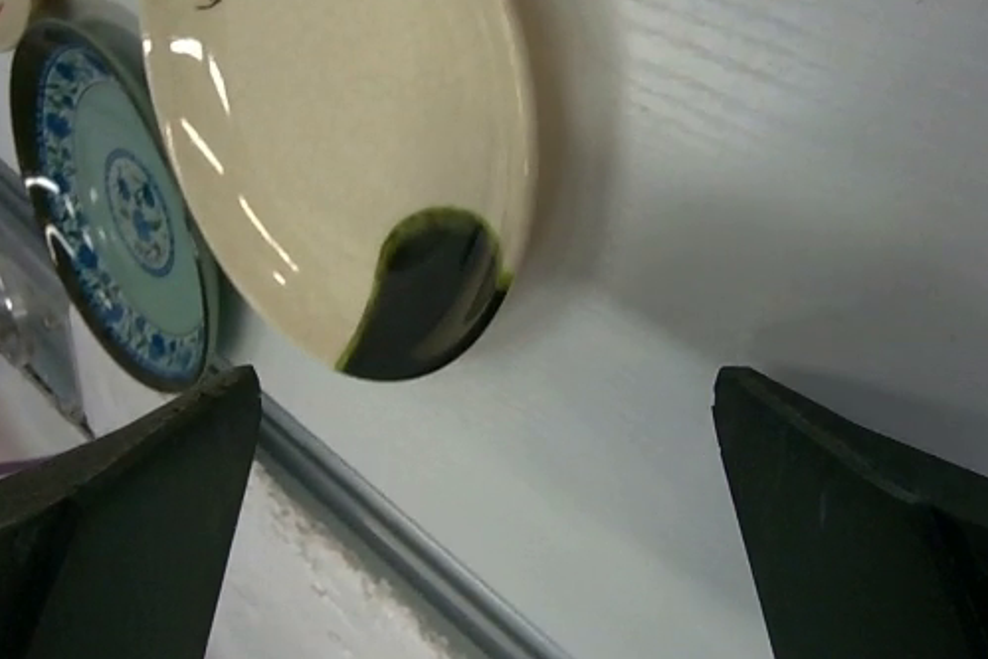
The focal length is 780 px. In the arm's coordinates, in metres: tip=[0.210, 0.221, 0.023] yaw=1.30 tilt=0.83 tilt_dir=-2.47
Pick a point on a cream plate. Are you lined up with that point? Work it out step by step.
Cream plate: pixel (335, 54)
Spot straight below the gripper: (594, 323)
Offset right in the picture ≈ -0.079 m
Offset up in the picture ≈ 0.054 m
Picture right, in the arm's axes = (cos(yaw), sin(yaw)) = (cos(1.30), sin(1.30)) = (0.267, 0.964)
Picture up, in the arm's axes = (-sin(yaw), cos(yaw)) = (-0.964, 0.267)
Move = offset right × picture right + offset up × picture up = -0.079 × (0.267, 0.964) + 0.054 × (-0.964, 0.267) = (-0.073, -0.062) m
New position = tip + move = (0.210, 0.221) + (-0.073, -0.062) = (0.137, 0.159) m
Length of the move = √((-0.073)² + (-0.062)²) = 0.096 m
Lined up (within 0.02 m)? 0.096 ≥ 0.02, so no
